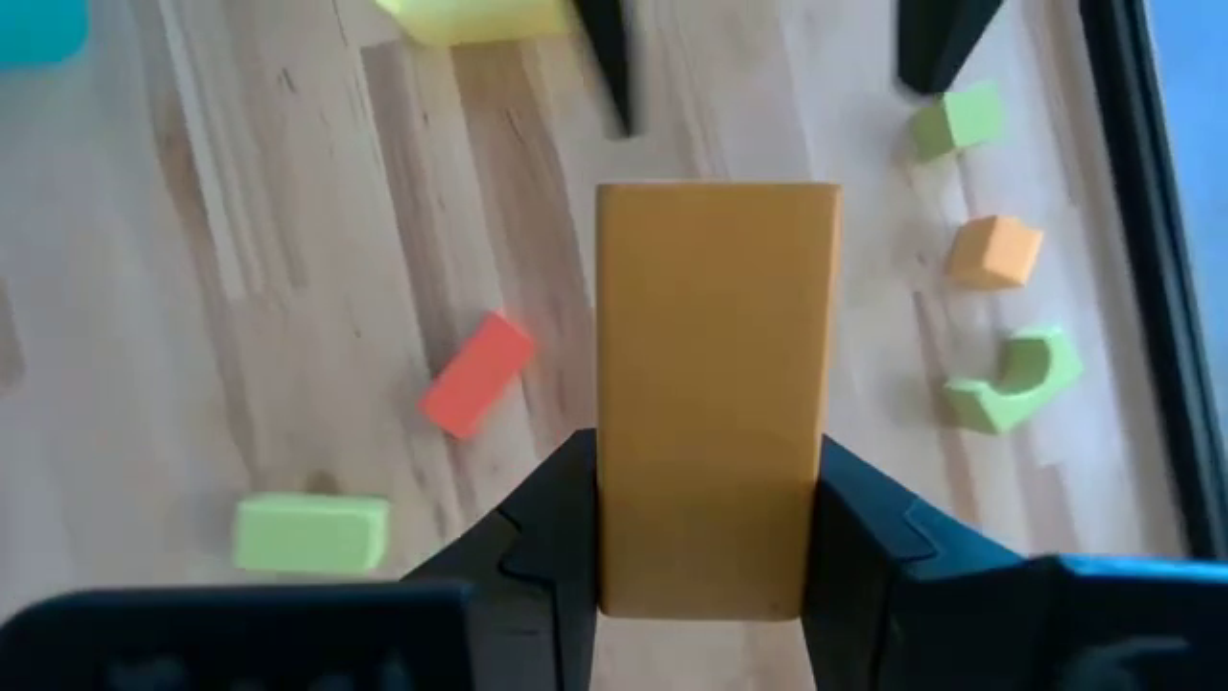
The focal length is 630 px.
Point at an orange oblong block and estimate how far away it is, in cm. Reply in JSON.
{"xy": [716, 346], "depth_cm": 7.8}
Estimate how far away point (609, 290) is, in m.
0.077
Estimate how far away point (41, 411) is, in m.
0.293
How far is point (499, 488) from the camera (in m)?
0.322
